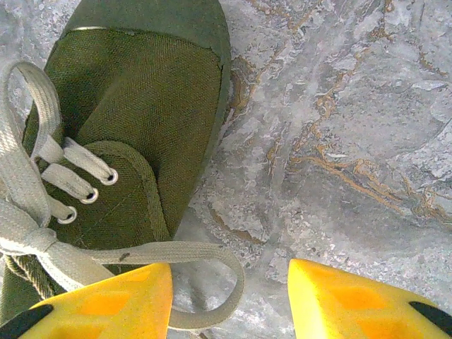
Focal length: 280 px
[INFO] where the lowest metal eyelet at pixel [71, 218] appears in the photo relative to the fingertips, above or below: above
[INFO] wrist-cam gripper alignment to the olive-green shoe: left: 4.3cm and up: 6.0cm
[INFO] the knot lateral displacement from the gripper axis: left: 6.7cm
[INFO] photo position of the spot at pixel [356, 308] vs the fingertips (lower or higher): lower
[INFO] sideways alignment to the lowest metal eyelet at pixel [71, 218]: left: 6.8cm
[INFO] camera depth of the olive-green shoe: 13.0cm
